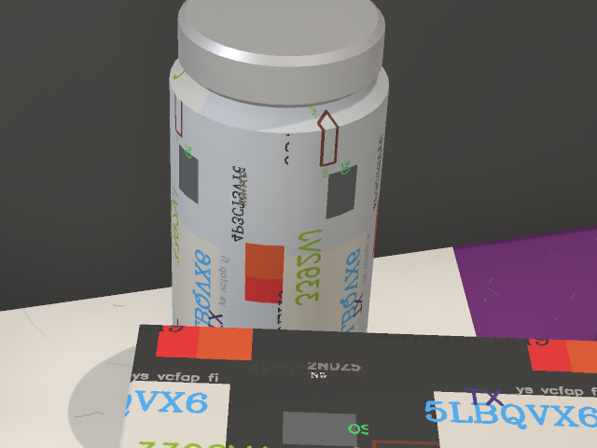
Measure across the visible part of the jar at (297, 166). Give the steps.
True size ≈ 5.9 cm
Opposite edges: (171, 166), (381, 166)
Size in the image = 381 - 171 = 210 px
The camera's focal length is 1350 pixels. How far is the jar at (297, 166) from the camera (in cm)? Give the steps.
Depth = focal length · true size / size in the image = 1350 · 5.9 / 210 = 37.9 cm
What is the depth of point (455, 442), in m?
0.31
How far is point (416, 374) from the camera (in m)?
0.33
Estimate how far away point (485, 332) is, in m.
0.47
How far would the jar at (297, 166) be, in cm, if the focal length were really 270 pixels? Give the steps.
Depth = focal length · true size / size in the image = 270 · 5.9 / 210 = 7.6 cm
